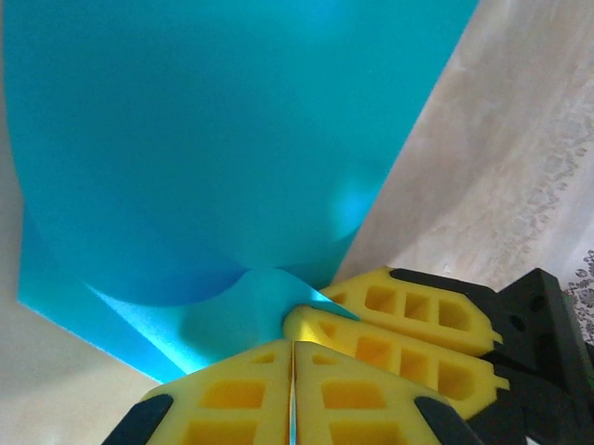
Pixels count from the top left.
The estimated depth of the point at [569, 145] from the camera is 12.5 in.
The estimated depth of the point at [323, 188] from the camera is 4.0 in.
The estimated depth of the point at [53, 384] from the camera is 3.1 in.
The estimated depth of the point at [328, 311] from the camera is 4.6 in.
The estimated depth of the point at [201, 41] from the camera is 2.6 in.
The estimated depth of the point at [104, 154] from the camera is 2.5 in.
